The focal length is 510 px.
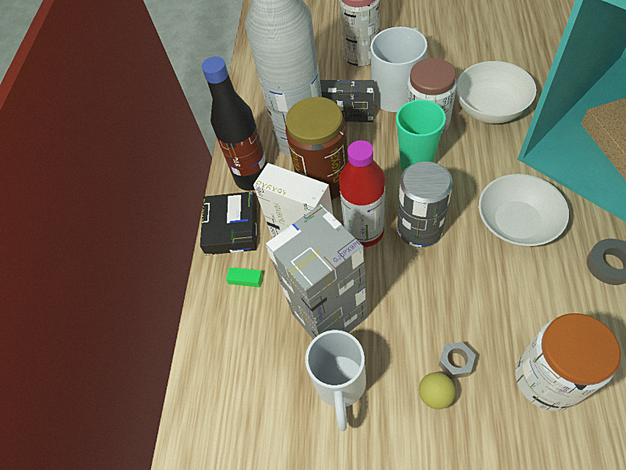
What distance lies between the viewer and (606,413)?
1.983 ft

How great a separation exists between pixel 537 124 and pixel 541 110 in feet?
0.111

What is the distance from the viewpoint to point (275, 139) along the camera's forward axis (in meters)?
0.845

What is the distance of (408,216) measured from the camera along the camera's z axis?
683 mm

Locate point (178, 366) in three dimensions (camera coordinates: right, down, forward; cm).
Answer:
(-18.2, 17.6, 69.2)

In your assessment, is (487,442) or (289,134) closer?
(487,442)

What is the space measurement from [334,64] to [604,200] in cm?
51.2

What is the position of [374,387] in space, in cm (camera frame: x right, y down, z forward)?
(7.8, 19.2, 64.9)

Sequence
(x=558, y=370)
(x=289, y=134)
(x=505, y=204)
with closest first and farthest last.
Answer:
(x=558, y=370) → (x=289, y=134) → (x=505, y=204)

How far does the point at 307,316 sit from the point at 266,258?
0.590 feet

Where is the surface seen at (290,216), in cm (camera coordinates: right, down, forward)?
(-2.9, -2.4, 67.3)

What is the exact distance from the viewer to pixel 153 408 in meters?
1.171

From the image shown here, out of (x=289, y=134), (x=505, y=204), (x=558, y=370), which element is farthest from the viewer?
(x=505, y=204)

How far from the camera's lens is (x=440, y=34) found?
96.3 cm

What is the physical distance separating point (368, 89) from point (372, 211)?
0.244m

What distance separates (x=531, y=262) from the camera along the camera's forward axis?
711mm

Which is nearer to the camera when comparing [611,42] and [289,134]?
[289,134]

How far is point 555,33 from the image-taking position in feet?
3.058

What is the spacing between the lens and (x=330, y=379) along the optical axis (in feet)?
2.152

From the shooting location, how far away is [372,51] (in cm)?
81.2

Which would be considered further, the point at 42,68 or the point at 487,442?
the point at 42,68

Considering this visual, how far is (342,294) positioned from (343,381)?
5.55 inches

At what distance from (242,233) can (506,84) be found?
506 millimetres
